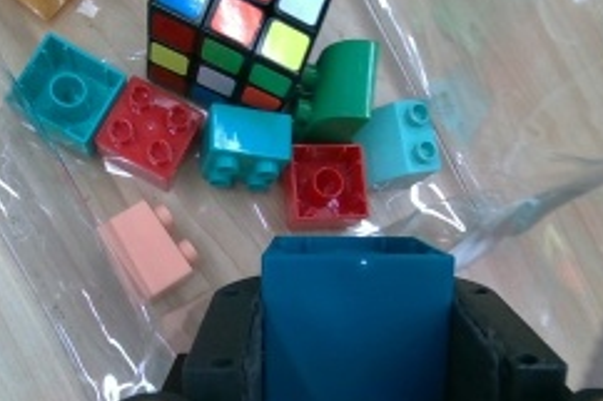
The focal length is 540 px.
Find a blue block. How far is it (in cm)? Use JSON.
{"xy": [245, 148], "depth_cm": 20.3}
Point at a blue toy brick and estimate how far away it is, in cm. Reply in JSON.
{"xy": [71, 85], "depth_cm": 20.4}
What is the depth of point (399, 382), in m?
0.089
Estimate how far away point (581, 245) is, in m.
0.278
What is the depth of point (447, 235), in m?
0.259
